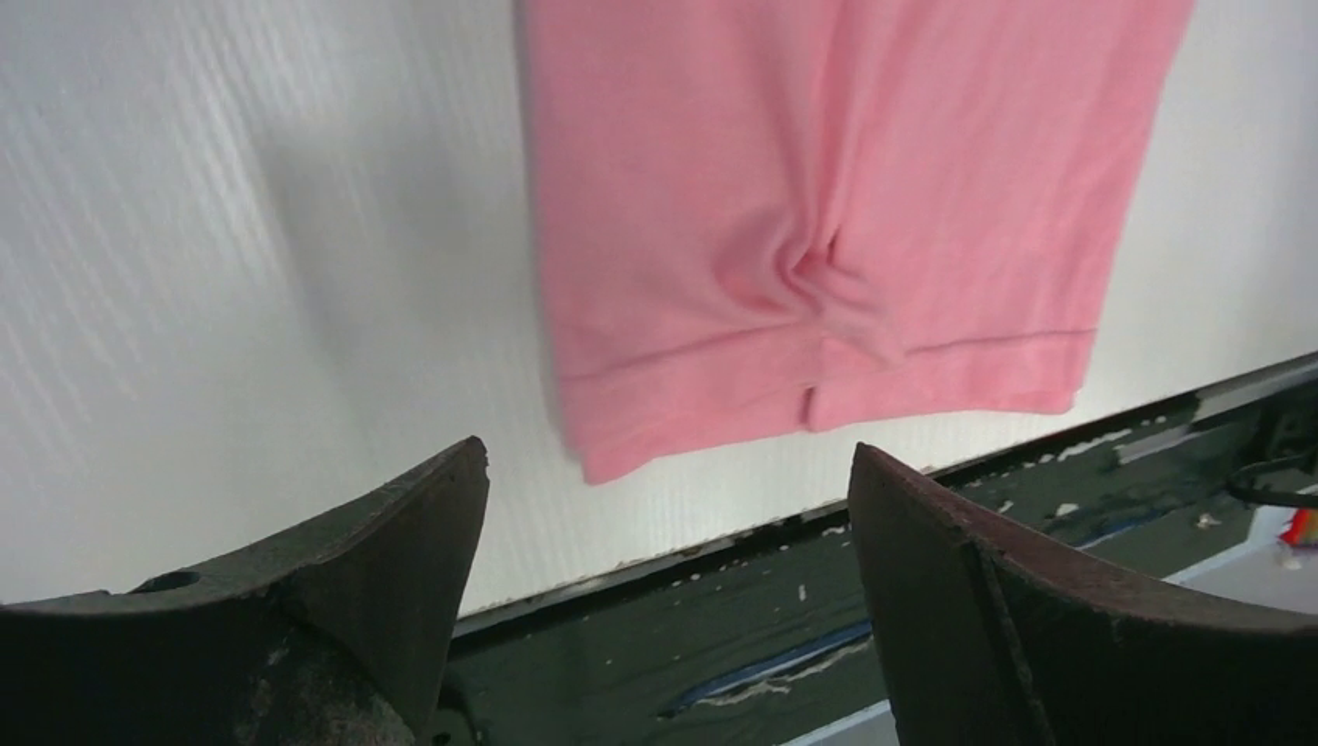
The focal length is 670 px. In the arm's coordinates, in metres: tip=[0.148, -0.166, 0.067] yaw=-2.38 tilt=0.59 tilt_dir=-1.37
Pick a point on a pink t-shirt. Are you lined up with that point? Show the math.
Pink t-shirt: pixel (835, 171)
Spot straight below the gripper: (598, 362)
Offset right in the picture ≈ 0.073 m
Offset up in the picture ≈ 0.055 m
Picture right, in the arm's axes = (cos(yaw), sin(yaw)) = (cos(-2.38), sin(-2.38)) = (-0.724, -0.690)
Picture up, in the arm's axes = (-sin(yaw), cos(yaw)) = (0.690, -0.724)
Move = offset right * picture right + offset up * picture up = 0.073 * (-0.724, -0.690) + 0.055 * (0.690, -0.724) = (-0.015, -0.090) m
New position = tip + move = (0.148, -0.166) + (-0.015, -0.090) = (0.133, -0.256) m
Length of the move = sqrt((-0.015)^2 + (-0.090)^2) = 0.091 m
Lined up (within 0.02 m)? 0.091 >= 0.02, so no
